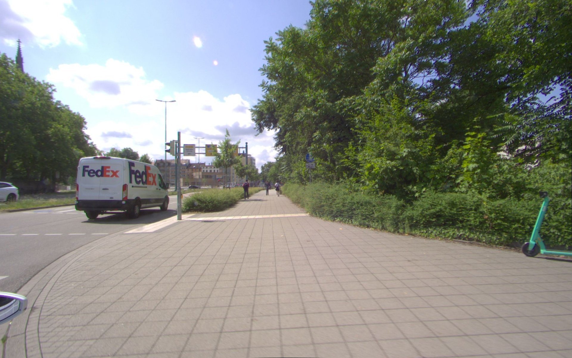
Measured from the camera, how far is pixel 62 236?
27.7 ft

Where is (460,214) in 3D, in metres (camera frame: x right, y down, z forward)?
(4.07, 0.67, 6.83)

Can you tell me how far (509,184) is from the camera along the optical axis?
7.28 metres

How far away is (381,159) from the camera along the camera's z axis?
8796 mm

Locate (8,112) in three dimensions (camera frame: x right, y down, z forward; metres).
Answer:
(-31.44, -7.81, 33.12)

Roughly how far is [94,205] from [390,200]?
10.8 metres

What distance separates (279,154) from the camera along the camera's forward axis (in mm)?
36011

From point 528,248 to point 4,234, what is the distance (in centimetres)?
1335

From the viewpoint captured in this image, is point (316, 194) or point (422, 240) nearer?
point (422, 240)

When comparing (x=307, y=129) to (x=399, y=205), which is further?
(x=307, y=129)

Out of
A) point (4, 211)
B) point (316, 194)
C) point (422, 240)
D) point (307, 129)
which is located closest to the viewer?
point (422, 240)

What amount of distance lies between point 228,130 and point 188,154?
22.4 metres

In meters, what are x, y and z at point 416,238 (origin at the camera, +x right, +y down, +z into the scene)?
(3.11, 1.25, 7.00)

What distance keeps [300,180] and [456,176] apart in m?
16.5

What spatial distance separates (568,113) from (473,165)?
4.02 m

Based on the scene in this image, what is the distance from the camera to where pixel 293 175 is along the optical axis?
2526 centimetres

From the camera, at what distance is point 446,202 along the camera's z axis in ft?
23.3

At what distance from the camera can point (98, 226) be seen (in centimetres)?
1055

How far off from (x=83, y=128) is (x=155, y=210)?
54726mm

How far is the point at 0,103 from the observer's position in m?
32.2

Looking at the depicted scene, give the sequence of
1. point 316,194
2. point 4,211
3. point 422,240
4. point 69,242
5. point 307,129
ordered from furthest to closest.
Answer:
point 307,129 → point 4,211 → point 316,194 → point 69,242 → point 422,240

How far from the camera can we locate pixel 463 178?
7383 millimetres

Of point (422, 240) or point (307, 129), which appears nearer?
point (422, 240)
